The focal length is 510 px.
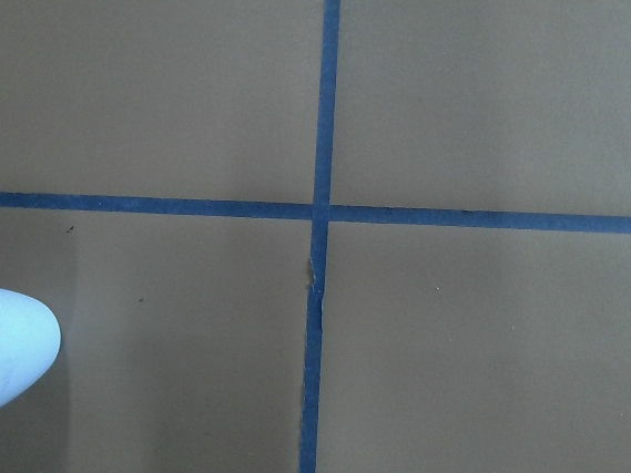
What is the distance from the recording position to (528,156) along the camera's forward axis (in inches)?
12.39

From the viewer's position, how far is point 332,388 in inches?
12.29

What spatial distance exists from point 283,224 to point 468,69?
15.0 cm

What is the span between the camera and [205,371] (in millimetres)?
316

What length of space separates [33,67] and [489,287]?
32.3cm

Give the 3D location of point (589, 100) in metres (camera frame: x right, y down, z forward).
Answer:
(0.167, -0.083, 0.315)

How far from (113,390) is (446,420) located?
0.205 m

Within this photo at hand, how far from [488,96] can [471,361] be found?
162 millimetres

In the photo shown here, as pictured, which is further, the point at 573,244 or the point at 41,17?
the point at 41,17

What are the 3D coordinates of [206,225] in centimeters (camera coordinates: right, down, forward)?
(-6.8, -0.7, 32.1)

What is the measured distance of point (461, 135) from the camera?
31.7 cm

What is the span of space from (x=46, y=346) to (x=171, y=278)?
0.261 feet

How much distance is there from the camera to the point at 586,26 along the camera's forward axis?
12.50 inches

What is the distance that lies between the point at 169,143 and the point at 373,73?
0.136m

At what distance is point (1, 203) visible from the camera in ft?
1.071

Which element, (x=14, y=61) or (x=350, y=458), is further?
(x=14, y=61)

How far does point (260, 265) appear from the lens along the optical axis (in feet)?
1.043

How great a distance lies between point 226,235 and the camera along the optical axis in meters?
0.320

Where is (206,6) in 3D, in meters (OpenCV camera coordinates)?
(-0.070, -0.149, 0.328)

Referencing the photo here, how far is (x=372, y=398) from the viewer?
311 millimetres

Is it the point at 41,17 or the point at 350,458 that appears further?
the point at 41,17
